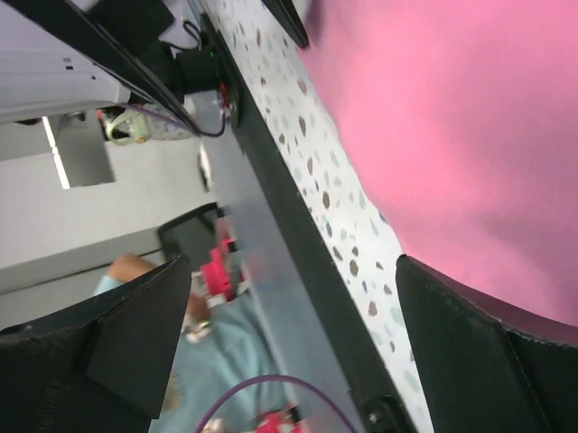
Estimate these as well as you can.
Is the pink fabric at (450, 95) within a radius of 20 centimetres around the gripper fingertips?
Yes
